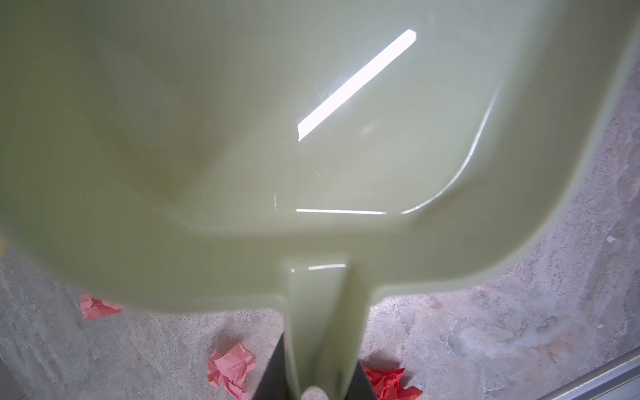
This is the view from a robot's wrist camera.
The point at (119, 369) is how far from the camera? 307 millimeters
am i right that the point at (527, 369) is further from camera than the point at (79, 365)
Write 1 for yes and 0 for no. 0
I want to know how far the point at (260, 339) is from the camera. 274 millimeters
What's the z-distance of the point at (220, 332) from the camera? 281 millimeters
